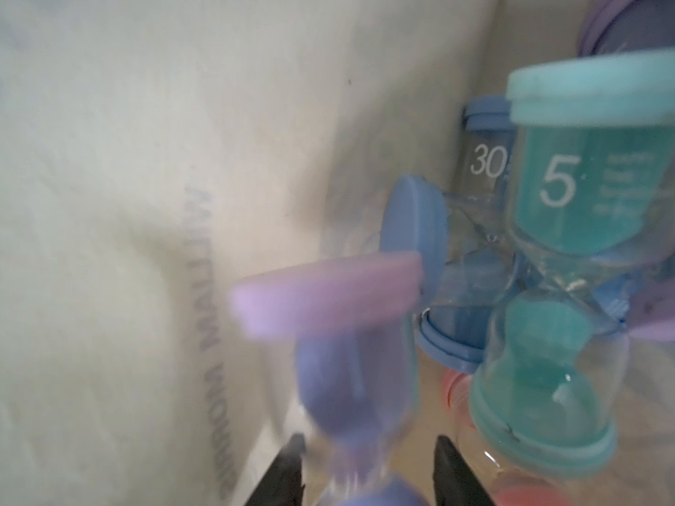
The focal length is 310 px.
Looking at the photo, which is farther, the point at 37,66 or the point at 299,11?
the point at 299,11

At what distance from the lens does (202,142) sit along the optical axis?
6.9 cm

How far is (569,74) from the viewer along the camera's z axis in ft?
0.209

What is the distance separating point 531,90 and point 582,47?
0.072 m

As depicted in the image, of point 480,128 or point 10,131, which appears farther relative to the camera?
point 480,128

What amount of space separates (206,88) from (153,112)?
11 mm

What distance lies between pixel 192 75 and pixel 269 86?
17 mm

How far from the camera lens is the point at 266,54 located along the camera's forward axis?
2.81 inches

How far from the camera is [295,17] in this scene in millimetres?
73

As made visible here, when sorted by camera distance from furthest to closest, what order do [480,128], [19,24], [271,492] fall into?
[480,128], [271,492], [19,24]

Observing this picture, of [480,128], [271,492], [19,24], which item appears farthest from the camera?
[480,128]

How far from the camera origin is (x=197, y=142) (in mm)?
69

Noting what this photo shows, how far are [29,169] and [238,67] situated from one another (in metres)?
0.040

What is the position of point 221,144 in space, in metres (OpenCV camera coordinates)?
(-0.025, -0.022, 0.072)

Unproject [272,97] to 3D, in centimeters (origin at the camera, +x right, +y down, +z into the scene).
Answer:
(-1.5, -3.4, 7.6)

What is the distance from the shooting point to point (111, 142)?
0.195 feet

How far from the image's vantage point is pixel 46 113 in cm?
5.4

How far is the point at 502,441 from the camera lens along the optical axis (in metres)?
0.092

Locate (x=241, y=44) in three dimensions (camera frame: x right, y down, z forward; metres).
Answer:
(-0.019, -0.040, 0.067)

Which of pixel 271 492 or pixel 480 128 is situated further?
pixel 480 128

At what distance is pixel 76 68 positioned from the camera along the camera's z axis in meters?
0.054
